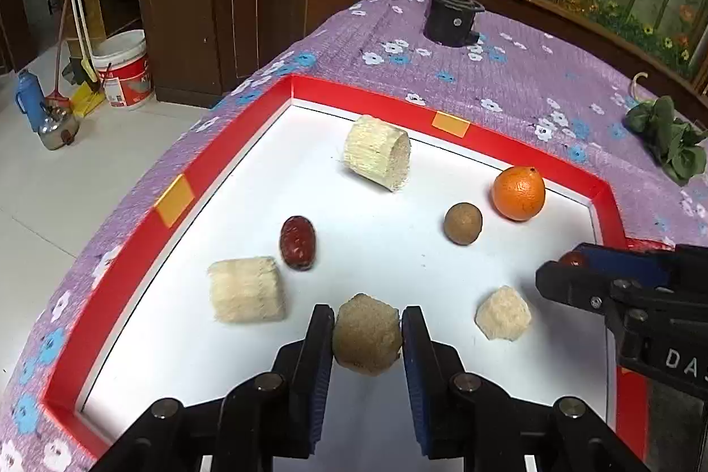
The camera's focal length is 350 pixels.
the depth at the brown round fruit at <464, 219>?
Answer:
17.8 cm
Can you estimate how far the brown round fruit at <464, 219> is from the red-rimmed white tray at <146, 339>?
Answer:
17.0 cm
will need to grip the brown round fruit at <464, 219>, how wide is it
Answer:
2.1 cm
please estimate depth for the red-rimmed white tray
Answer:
13.4 cm
